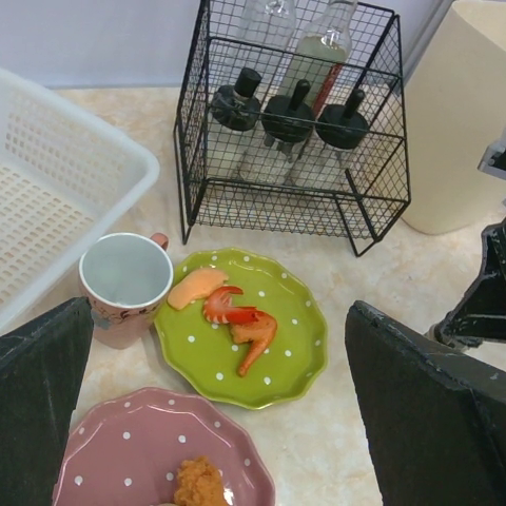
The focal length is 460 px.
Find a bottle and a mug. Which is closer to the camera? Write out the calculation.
Bottle: pixel (326, 42), depth ≈ 53.9 cm
Mug: pixel (123, 264), depth ≈ 44.4 cm
Depths: 44.4 < 53.9
Closer: mug
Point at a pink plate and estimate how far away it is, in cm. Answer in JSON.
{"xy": [155, 427], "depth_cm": 41.2}
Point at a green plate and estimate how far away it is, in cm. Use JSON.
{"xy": [201, 353], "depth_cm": 47.1}
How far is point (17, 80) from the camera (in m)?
0.519
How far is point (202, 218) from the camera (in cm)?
59.5
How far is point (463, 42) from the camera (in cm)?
54.3
